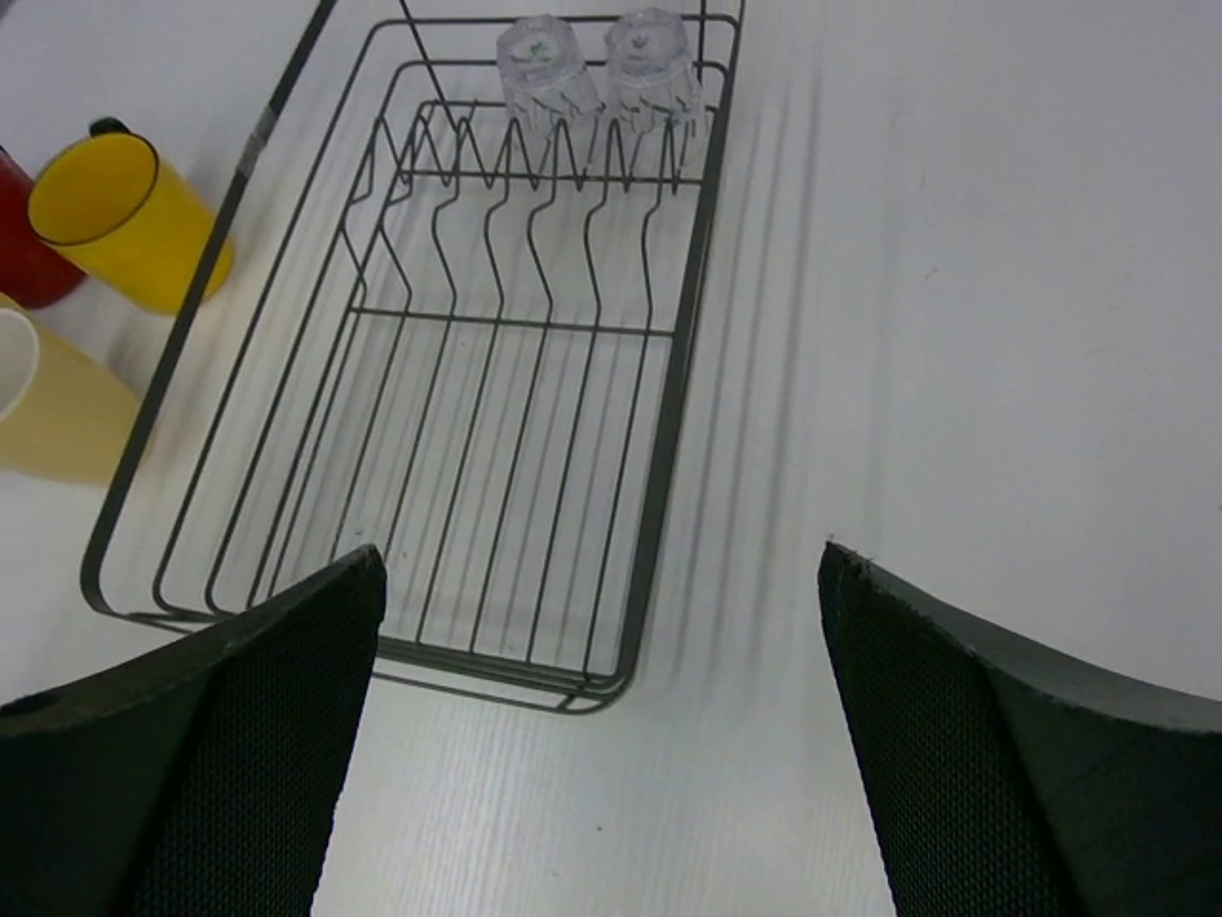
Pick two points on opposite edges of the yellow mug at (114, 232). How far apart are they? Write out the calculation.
Real size ≈ 8.3 cm
Edges: (88, 272), (163, 161)
Size in pixels = sqrt((163 - 88)^2 + (272 - 161)^2) = 134 px
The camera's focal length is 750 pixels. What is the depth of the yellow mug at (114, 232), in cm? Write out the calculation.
Depth = focal length * real size / size in pixels = 750 * 8.3 / 134 = 46.5 cm
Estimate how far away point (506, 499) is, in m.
0.421
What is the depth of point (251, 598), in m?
0.419
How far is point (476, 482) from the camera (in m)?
0.429
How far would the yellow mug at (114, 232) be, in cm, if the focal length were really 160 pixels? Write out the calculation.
Depth = focal length * real size / size in pixels = 160 * 8.3 / 134 = 9.9 cm
